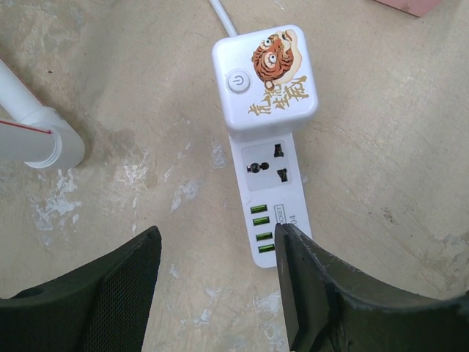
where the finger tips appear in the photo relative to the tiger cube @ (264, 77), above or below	below
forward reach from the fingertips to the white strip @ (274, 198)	70 mm
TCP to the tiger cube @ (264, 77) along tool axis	83 mm
